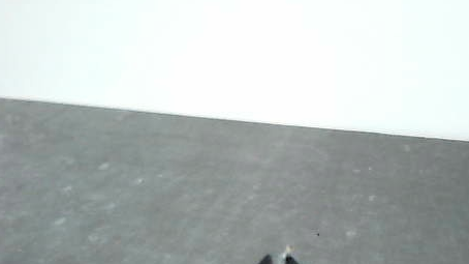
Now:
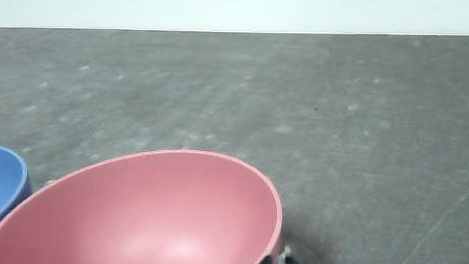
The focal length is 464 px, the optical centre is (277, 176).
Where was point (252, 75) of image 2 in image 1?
[260, 184]
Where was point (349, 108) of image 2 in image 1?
[349, 236]
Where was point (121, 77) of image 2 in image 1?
[139, 180]
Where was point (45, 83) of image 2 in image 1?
[69, 186]
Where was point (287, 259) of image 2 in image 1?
on the gripper
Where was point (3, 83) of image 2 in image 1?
[29, 183]
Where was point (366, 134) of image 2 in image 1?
out of view
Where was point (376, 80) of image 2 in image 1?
[373, 198]
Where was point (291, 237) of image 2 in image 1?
out of view
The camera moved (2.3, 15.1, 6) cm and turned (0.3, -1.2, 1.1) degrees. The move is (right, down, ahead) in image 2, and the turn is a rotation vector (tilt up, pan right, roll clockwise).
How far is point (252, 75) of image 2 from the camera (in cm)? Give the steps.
In image 1: (260, 184)
Lens distortion: small
With the camera's turn undone = (260, 184) rotated by (-0.3, 1.2, -1.1) degrees = (270, 187)
Parallax in y = 187 - 75 = 112 px
Pixels from centre = 187 - 176 = 11 px
Depth = (focal length * move down - pixels from centre * move ahead) / parallax = (464 * 15.1 - 11 * 6) / 112 = (7006.4 - 66) / 112 = 6940.4 / 112 = 62.0 cm
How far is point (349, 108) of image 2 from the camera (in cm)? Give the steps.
In image 1: (349, 236)
Lens distortion: small
With the camera's turn undone = (349, 236) rotated by (-0.3, 1.2, -1.1) degrees = (360, 237)
Parallax in y = 237 - 108 = 129 px
Pixels from centre = 237 - 176 = 61 px
Depth = (focal length * move down - pixels from centre * move ahead) / parallax = (464 * 15.1 - 61 * 6) / 129 = (7006.4 - 366) / 129 = 6640.4 / 129 = 51.5 cm
